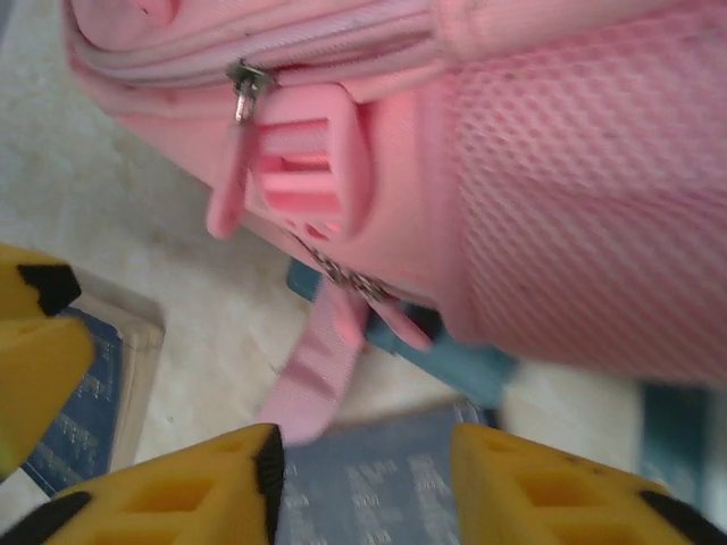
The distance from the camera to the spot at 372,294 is 13.9 cm.
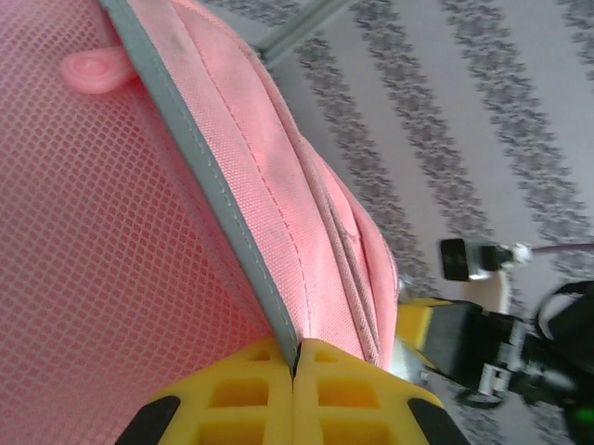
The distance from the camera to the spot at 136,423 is 5.7 cm.
